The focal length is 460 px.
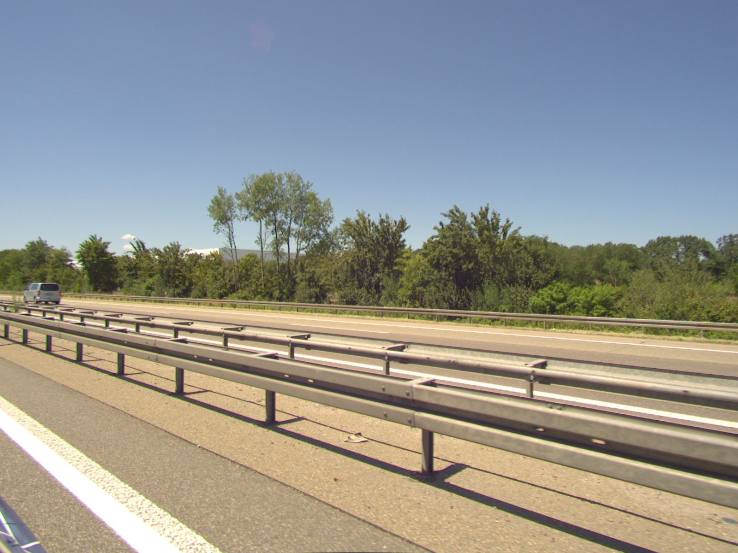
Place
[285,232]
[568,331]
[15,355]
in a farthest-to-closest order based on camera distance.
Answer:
[285,232]
[568,331]
[15,355]

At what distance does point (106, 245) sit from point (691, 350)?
73.3 meters

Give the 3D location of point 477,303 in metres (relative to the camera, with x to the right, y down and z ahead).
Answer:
(6.34, 1.55, 27.15)

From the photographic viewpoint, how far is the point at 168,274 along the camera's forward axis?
51373 mm

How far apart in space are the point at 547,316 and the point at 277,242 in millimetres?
24285

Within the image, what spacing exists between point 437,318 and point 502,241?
5.80m

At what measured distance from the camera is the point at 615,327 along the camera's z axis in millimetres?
21772

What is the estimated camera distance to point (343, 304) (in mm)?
33993

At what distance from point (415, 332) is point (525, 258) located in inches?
412

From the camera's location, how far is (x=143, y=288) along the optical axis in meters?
54.6

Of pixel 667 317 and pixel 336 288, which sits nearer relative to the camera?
pixel 667 317

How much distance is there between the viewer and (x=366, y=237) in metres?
33.3

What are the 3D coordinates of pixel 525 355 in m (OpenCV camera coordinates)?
(3.90, 1.91, 11.59)

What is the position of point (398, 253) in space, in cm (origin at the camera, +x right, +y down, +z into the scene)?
(206, -156, 3225)

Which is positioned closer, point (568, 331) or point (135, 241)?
point (568, 331)

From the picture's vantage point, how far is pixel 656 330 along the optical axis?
67.1 feet

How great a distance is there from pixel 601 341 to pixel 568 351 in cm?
463

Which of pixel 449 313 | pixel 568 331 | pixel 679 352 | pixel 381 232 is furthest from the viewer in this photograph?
pixel 381 232

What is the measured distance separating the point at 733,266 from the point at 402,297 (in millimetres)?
17160

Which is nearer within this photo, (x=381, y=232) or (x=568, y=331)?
(x=568, y=331)

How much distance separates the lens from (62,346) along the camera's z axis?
1079 cm

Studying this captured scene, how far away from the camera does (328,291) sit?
37.9 metres

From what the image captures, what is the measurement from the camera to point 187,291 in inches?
2069
